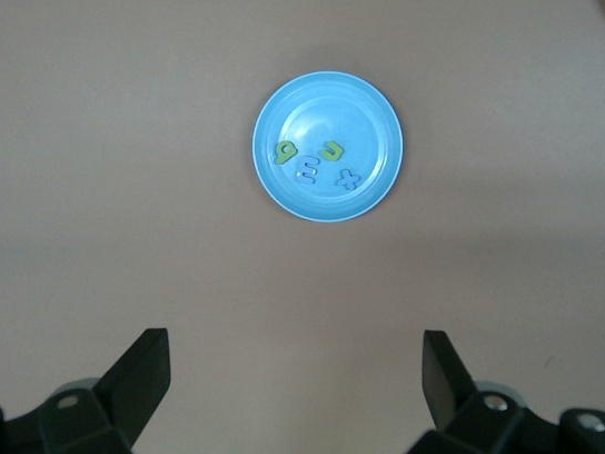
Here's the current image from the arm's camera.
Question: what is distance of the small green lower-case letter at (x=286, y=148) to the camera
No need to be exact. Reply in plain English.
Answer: Relative to the camera, the small green lower-case letter at (x=286, y=148) sits at a depth of 0.59 m.

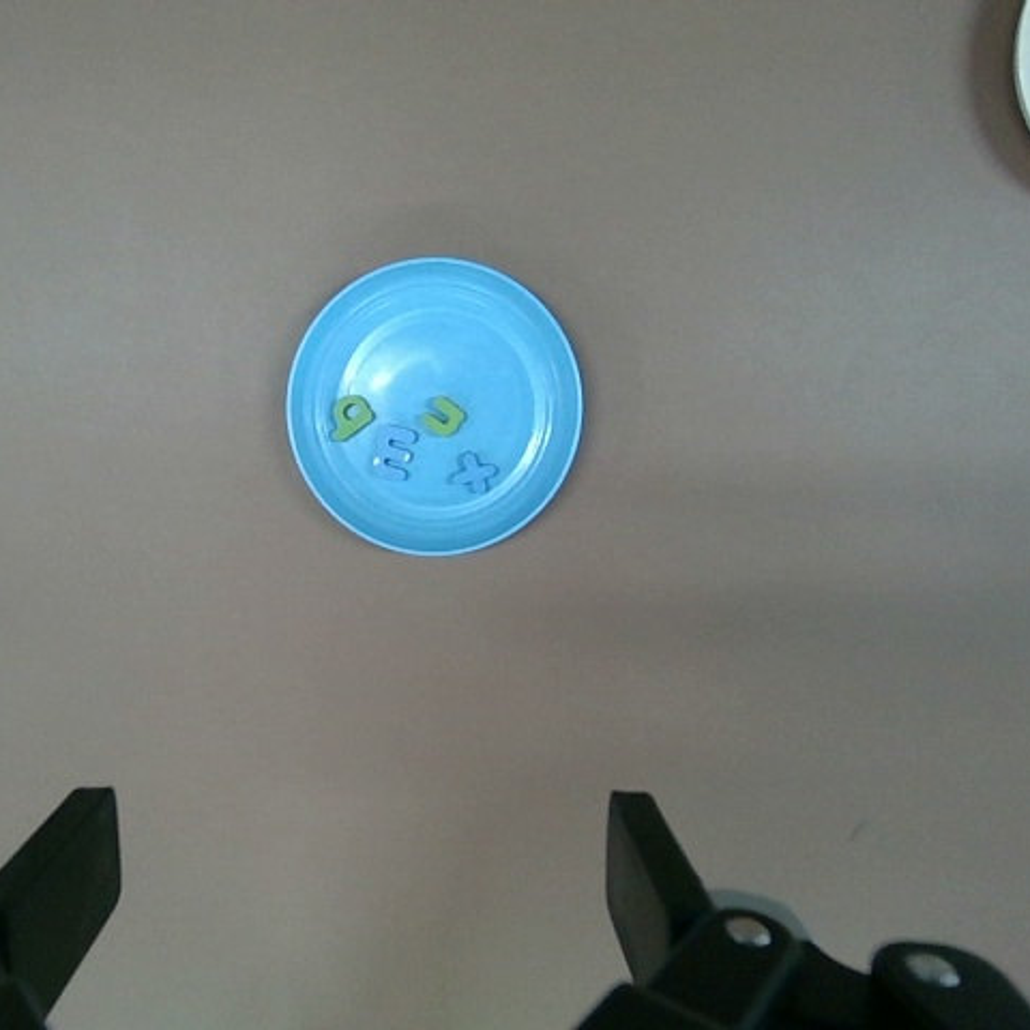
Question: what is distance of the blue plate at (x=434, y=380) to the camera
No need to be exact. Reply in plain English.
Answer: Relative to the camera, the blue plate at (x=434, y=380) sits at a depth of 0.58 m.

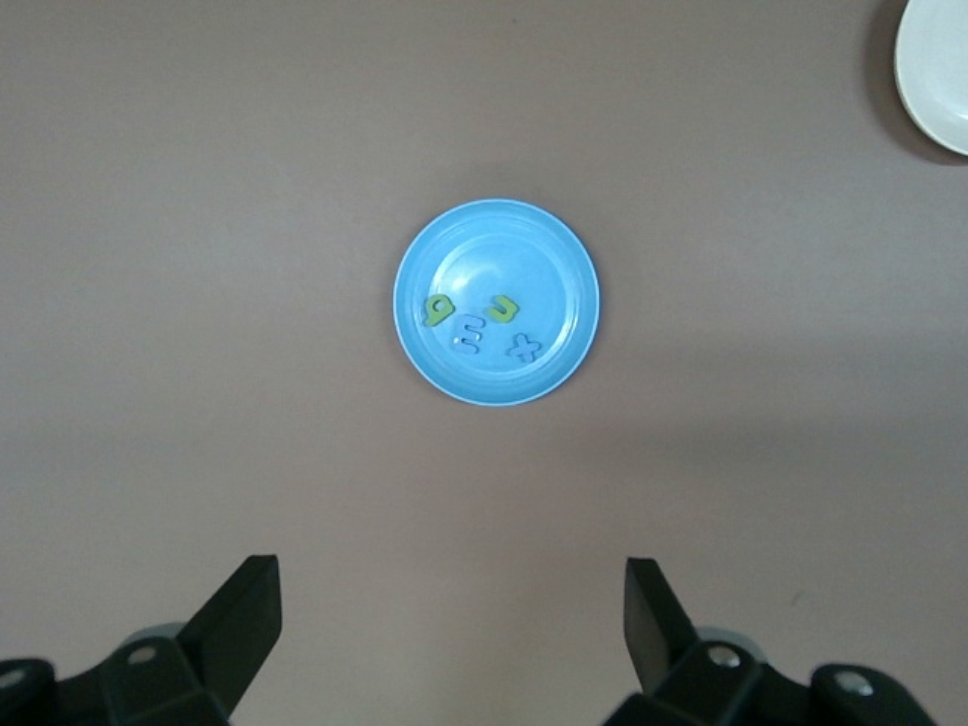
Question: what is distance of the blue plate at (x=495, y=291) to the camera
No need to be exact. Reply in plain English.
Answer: Relative to the camera, the blue plate at (x=495, y=291) sits at a depth of 0.58 m.

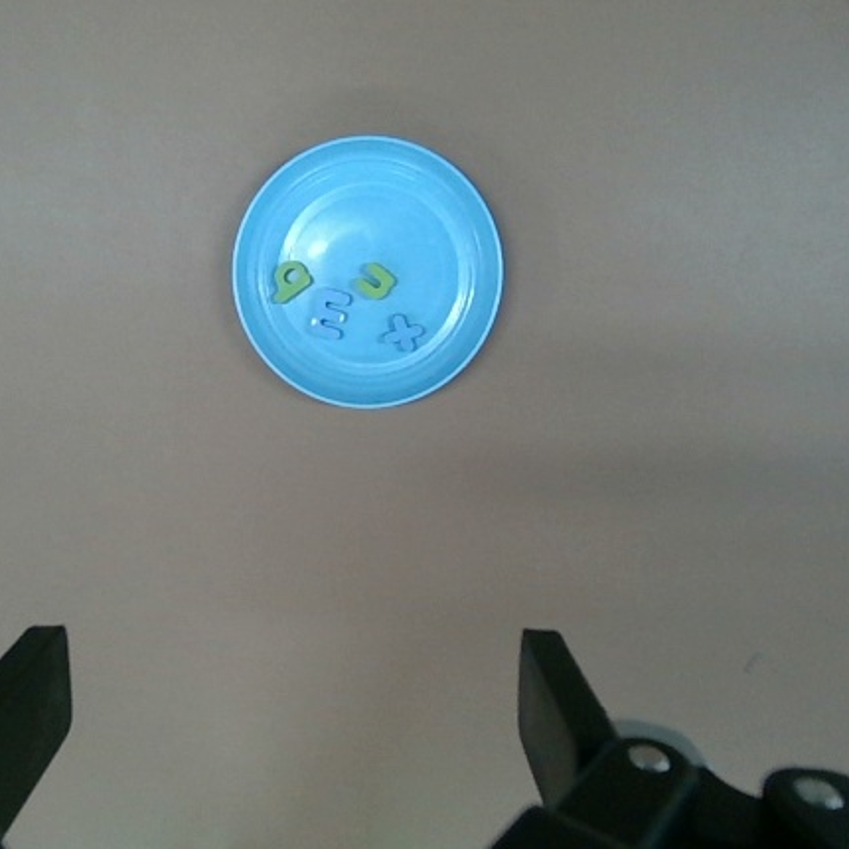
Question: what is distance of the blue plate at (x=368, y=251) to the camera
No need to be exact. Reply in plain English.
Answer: Relative to the camera, the blue plate at (x=368, y=251) sits at a depth of 0.58 m.

